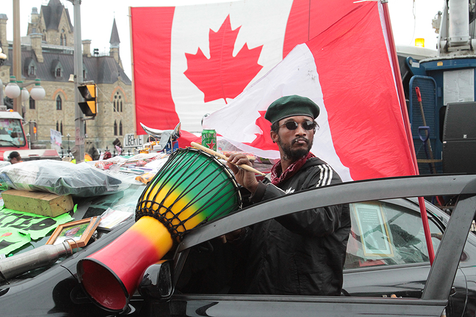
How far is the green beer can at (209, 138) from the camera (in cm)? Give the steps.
Edges: (213, 129), (213, 150)
True span ≈ 20.1 cm
Span in pixels = 150 − 129 = 21 px
Focal length ≈ 380 px
Distance = focal length × true span ÷ span in pixels = 380 × 20.1 ÷ 21 = 363.7 cm
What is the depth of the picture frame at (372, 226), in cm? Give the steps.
Edges: (370, 201), (370, 258)
True span ≈ 37.1 cm
Span in pixels = 258 − 201 = 57 px
Distance = focal length × true span ÷ span in pixels = 380 × 37.1 ÷ 57 = 247.3 cm
